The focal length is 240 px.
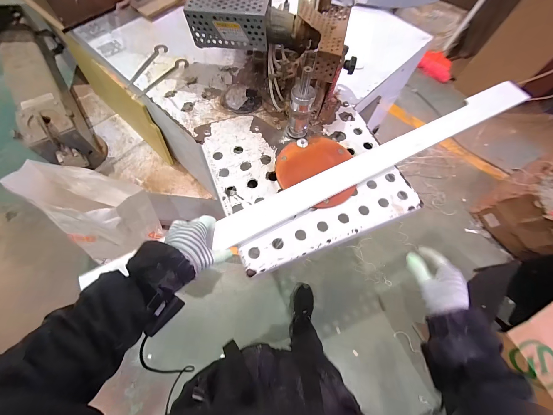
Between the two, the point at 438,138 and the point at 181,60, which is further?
the point at 181,60

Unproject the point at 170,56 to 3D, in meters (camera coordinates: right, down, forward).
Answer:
(-0.325, -0.463, 0.738)

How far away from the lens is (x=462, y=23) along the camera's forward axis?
6.004ft

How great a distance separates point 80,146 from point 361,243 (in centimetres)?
135.5

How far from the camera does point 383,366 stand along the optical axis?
1.146 metres

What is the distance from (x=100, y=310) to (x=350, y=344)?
1.201m

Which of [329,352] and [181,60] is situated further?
[329,352]

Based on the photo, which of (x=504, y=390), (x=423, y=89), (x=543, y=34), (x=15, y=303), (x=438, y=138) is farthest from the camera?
(x=423, y=89)

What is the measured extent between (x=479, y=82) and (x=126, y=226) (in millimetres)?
2466

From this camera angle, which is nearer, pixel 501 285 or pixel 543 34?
pixel 501 285

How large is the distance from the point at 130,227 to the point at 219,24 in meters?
0.618

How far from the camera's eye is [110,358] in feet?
0.999

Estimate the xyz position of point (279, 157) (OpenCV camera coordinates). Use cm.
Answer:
(0.8, -12.4, 59.2)

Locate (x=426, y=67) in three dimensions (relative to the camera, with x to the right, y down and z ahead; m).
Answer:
(1.252, -1.172, 2.007)

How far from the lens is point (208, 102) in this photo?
0.672 meters

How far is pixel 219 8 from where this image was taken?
486 millimetres

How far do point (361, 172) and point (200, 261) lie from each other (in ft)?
1.344

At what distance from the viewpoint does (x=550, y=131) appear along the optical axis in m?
1.481

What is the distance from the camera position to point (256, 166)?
584 millimetres

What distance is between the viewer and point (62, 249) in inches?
58.61

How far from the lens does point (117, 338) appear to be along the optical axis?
31.6 centimetres

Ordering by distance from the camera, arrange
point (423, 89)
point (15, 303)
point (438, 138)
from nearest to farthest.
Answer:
point (438, 138) < point (15, 303) < point (423, 89)

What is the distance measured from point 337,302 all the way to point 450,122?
38.98 inches
